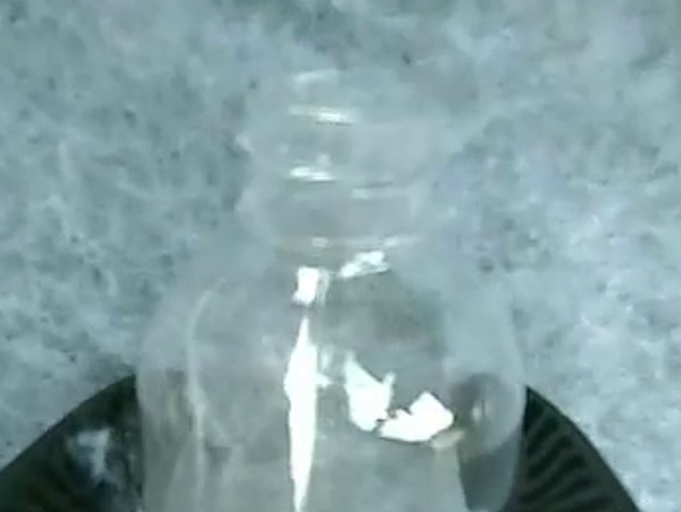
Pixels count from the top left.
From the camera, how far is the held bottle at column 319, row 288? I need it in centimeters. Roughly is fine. 10 centimeters, roughly.
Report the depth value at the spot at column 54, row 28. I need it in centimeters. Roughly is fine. Around 9 centimeters.
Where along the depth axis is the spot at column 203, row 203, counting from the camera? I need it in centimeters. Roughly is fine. 10 centimeters, roughly.
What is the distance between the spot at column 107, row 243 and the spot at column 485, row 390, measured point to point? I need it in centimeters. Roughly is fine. I'd say 5 centimeters.
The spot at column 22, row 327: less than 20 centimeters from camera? Yes.
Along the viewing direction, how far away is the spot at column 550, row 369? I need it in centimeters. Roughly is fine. 12 centimeters.
